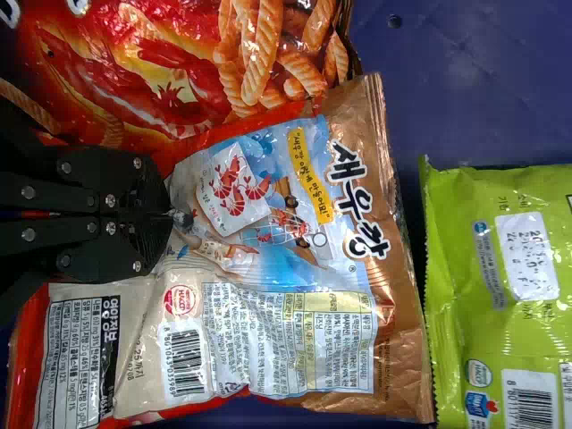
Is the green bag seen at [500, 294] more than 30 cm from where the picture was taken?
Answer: nope
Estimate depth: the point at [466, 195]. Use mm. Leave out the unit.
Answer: 174
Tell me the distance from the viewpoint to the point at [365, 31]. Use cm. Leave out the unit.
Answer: 21.6
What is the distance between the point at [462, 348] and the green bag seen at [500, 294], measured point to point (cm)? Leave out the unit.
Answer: 3.4
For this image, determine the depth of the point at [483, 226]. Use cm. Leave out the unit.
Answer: 16.8
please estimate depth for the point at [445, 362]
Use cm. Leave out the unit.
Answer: 17.8
